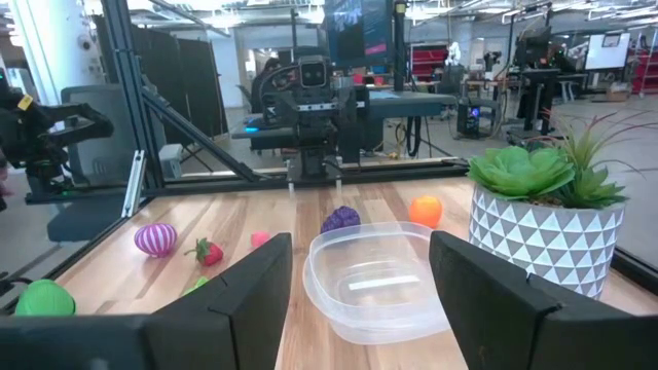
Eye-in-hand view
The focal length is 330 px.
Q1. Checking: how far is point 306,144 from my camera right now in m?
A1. Roughly 0.74m.

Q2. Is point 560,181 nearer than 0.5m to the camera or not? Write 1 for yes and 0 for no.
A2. 1

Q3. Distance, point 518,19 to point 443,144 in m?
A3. Roughly 2.06m.

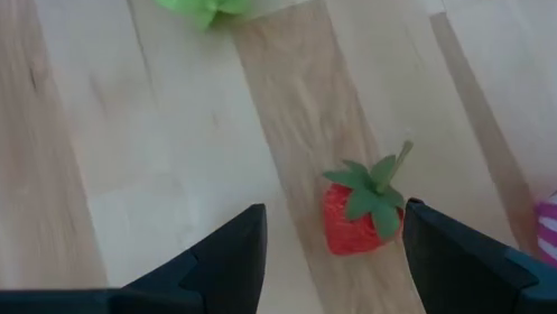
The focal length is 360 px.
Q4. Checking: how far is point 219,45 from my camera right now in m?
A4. Roughly 0.17m.

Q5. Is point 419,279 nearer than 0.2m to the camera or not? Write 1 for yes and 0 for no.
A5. 1

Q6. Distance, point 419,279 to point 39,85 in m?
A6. Roughly 0.19m.

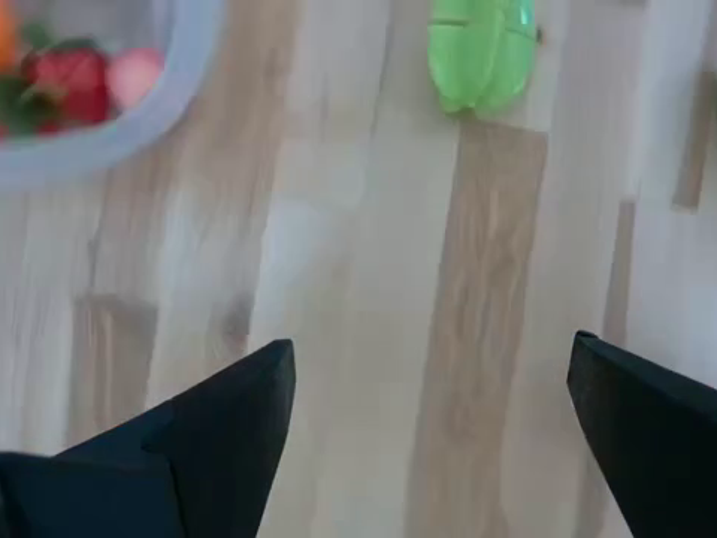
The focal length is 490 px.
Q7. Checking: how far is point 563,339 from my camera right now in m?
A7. Roughly 0.24m.

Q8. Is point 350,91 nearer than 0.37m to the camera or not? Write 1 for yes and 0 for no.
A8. 1

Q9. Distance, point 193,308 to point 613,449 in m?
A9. Roughly 0.20m.

